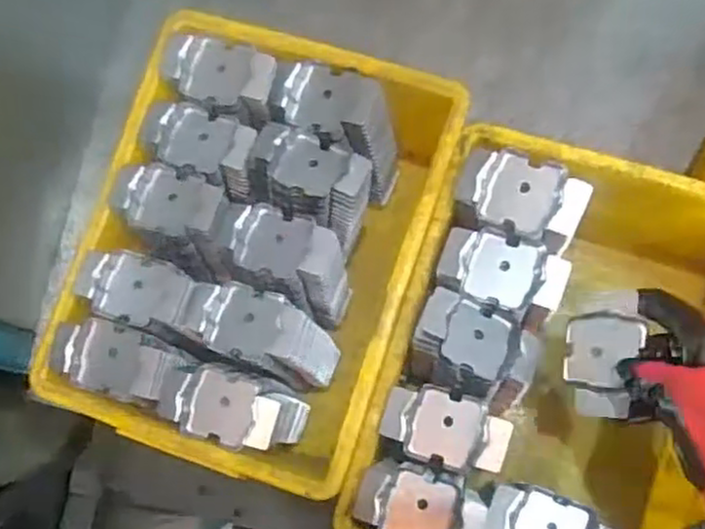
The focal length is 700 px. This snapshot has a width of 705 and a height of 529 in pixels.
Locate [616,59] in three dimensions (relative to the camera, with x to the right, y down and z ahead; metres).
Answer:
(0.246, -0.186, 0.691)

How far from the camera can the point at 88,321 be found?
53.7 centimetres

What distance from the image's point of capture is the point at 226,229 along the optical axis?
0.545 metres

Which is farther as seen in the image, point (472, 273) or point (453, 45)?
point (453, 45)

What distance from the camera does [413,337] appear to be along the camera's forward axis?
0.521 m

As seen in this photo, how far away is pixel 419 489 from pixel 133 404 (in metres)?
0.227

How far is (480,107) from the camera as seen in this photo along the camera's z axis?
0.697 m

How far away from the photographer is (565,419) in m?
0.604

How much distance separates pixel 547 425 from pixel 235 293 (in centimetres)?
29.6

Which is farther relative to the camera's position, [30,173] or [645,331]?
[30,173]

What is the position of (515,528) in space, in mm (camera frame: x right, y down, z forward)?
(115, 187, 480)

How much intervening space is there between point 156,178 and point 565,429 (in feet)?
1.320

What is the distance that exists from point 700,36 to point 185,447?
579mm

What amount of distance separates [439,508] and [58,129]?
0.473 meters

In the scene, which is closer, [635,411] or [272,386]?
[635,411]

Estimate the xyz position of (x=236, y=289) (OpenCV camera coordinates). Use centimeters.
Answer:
(-8.8, 2.1, 53.3)

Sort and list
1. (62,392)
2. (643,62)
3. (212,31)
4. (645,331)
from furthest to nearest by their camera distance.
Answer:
(643,62) → (212,31) → (62,392) → (645,331)

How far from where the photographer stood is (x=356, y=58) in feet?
1.890

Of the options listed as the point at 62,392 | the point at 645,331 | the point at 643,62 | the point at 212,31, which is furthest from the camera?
the point at 643,62

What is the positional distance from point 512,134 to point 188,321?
281mm

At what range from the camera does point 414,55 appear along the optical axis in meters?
0.725

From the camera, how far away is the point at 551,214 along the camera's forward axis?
516 millimetres

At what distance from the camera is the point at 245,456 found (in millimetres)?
527
